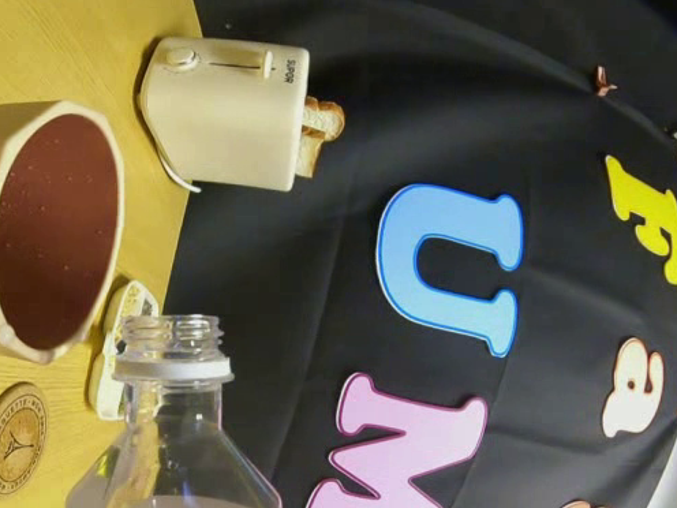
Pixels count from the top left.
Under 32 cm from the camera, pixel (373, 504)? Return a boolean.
False
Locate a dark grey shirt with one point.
Can't see any dark grey shirt
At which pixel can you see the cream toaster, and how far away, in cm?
(227, 114), 40.3 cm
